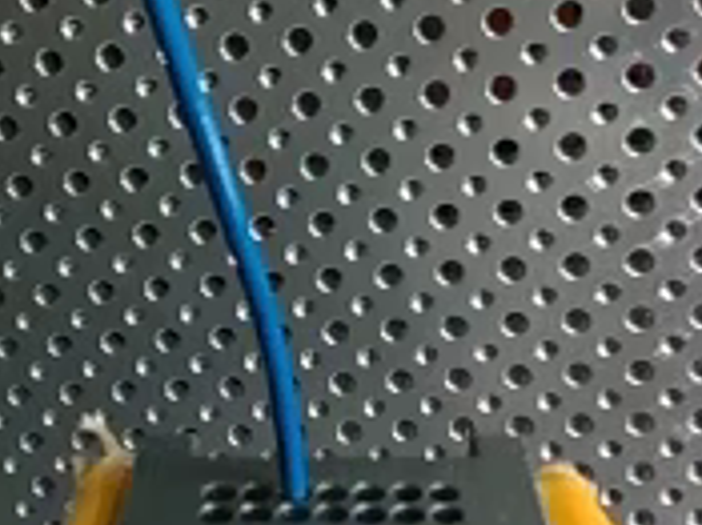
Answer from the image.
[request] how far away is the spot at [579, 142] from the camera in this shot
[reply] 14.9 inches
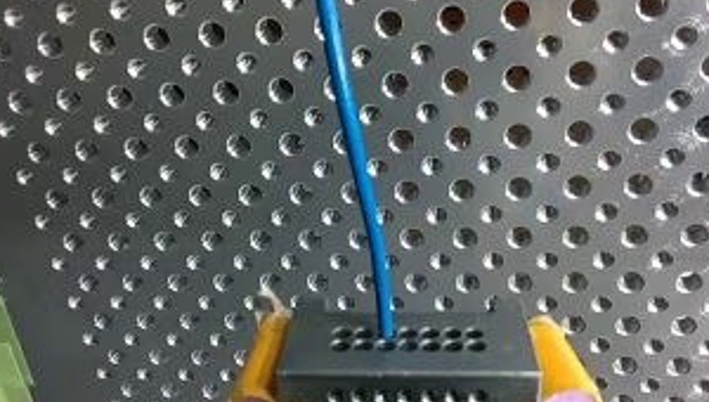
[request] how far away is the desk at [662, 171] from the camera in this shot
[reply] 9.3 inches
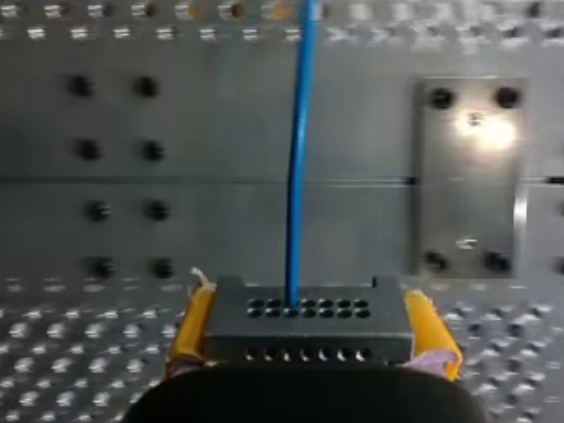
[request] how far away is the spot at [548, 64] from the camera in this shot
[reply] 10.5 inches
